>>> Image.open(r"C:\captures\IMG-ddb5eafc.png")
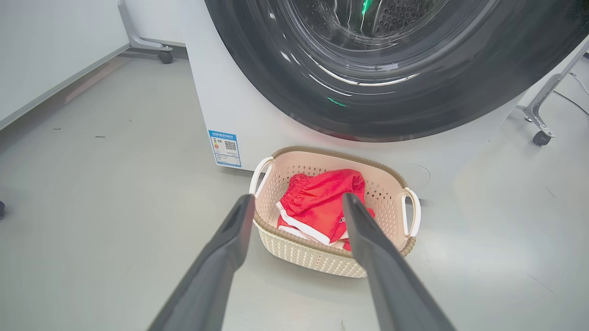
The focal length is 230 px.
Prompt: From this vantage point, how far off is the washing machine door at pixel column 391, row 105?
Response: ~13.8 in

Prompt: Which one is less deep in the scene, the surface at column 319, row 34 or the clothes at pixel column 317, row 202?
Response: The surface at column 319, row 34

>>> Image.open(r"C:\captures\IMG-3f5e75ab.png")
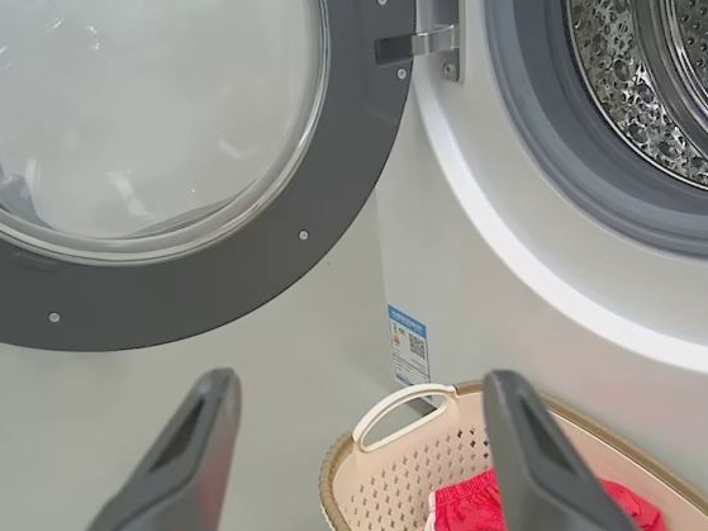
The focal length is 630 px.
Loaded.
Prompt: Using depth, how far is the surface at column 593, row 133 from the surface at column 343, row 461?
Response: ~10.9 in

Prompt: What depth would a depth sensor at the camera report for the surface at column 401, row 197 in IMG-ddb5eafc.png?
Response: ~15.9 in

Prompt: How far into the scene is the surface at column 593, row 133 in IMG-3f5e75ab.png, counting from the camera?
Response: ~16.3 in

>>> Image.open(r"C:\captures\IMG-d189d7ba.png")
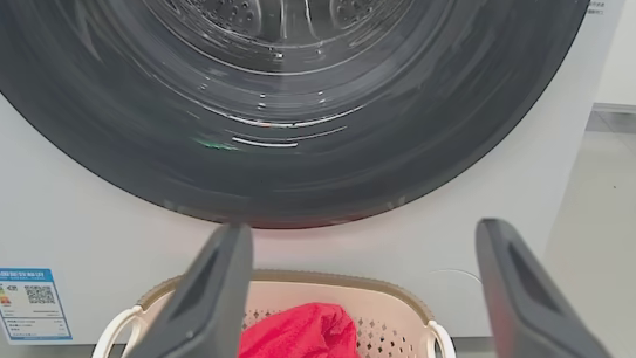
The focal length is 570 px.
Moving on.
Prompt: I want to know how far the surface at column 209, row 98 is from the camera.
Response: ~18.2 in

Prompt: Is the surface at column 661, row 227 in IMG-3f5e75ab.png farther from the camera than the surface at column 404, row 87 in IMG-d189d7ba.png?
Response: Nope

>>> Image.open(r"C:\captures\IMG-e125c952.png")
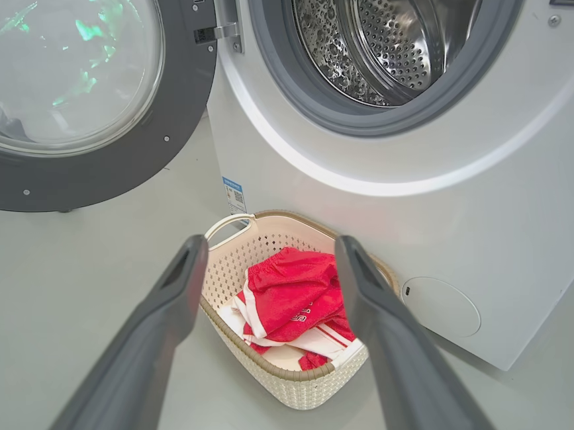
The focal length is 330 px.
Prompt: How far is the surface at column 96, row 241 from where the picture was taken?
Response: ~28.0 in

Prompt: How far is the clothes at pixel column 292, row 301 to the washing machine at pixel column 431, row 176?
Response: ~8.7 in

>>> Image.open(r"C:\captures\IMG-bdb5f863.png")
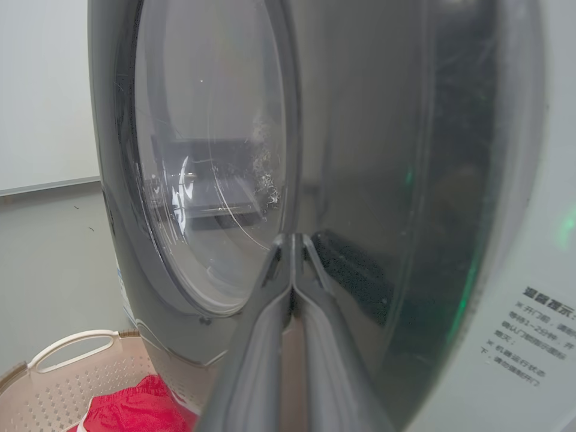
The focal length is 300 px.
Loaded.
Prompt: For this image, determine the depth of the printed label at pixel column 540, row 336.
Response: ~4.5 in

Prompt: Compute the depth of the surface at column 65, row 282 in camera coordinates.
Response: ~26.8 in

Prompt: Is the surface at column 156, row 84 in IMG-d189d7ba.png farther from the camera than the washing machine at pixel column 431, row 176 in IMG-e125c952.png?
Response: Yep

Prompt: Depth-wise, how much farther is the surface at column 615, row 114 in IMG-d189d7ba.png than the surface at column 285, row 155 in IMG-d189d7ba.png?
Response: ~27.7 in

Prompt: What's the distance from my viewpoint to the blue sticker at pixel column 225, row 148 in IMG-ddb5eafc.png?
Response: ~20.6 in

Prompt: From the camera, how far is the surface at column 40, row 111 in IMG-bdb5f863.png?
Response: ~30.9 in

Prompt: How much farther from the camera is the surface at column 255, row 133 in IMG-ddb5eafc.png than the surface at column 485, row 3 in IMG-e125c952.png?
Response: 7.6 in

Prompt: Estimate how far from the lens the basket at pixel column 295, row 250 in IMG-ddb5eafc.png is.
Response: ~14.6 in

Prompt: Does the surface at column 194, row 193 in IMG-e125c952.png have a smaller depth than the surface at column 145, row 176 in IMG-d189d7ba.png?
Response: Nope

